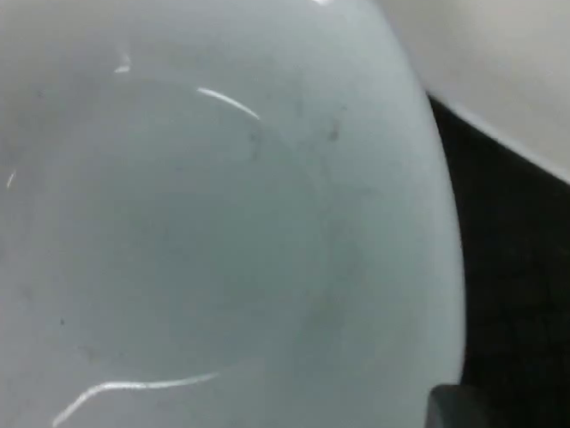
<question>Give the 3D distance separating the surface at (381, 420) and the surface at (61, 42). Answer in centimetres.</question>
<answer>Roughly 11.0 cm.</answer>
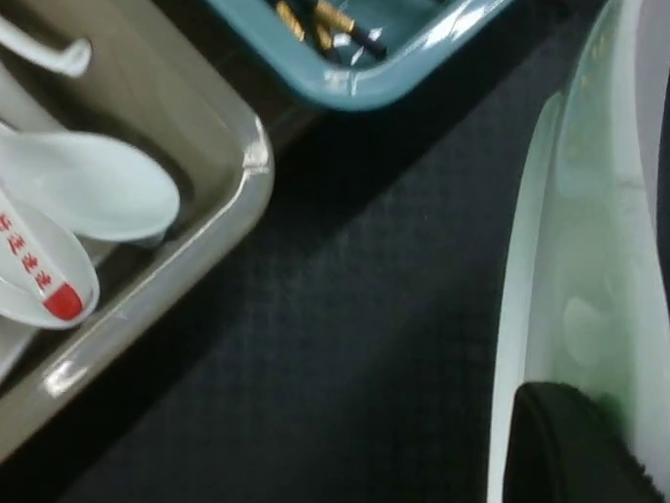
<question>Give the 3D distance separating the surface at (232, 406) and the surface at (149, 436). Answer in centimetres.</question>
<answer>Roughly 3.6 cm.</answer>
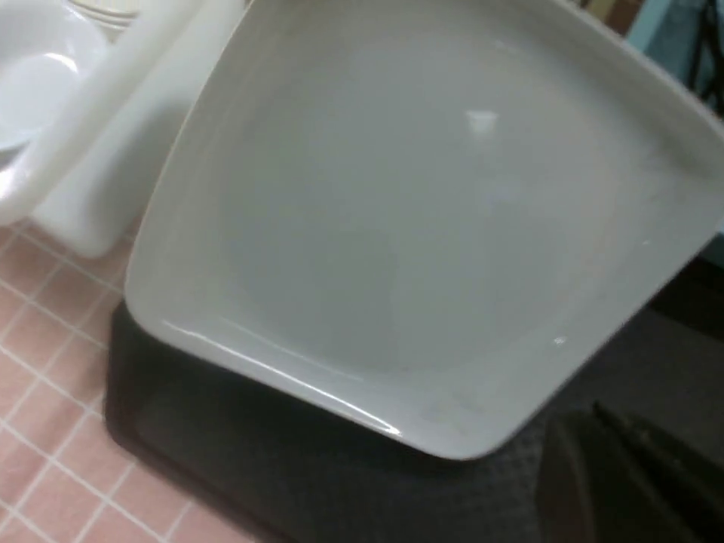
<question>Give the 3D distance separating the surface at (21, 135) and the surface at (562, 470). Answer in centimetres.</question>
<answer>Roughly 45.5 cm.</answer>
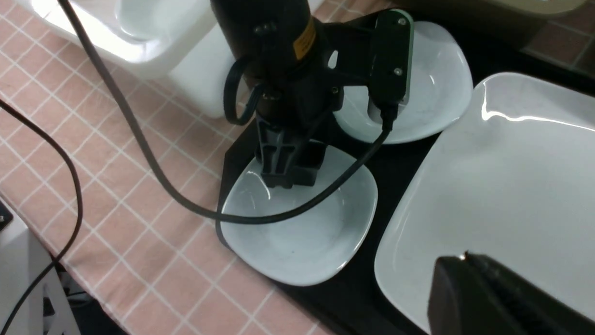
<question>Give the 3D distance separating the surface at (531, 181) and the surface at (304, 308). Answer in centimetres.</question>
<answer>Roughly 21.6 cm.</answer>
